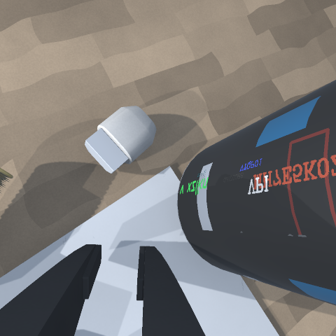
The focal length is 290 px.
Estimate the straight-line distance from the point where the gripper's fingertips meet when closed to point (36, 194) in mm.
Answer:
45

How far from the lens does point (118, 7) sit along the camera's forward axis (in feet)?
0.505

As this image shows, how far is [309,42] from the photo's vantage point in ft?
0.644

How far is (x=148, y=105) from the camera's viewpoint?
5.89 inches

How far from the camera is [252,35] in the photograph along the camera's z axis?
181 mm

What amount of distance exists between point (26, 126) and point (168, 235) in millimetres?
83

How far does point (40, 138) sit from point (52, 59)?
0.131 feet

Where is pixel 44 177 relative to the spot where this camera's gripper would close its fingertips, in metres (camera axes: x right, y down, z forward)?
(-0.035, -0.032, 0.005)

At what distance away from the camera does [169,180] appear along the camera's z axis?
0.472 ft

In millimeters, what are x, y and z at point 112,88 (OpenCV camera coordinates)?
(-28, -40, 145)

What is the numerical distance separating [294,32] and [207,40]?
67mm

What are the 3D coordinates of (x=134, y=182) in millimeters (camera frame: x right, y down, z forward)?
(-16, 7, 140)

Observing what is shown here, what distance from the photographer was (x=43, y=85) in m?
0.133

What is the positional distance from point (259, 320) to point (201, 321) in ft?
0.107

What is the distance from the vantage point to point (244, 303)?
0.145 meters

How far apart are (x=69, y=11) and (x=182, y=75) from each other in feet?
0.218

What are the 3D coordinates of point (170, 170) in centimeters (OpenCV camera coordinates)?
(0.1, 0.1, 14.5)

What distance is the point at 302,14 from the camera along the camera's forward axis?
0.199 meters

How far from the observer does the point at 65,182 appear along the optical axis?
0.424 feet
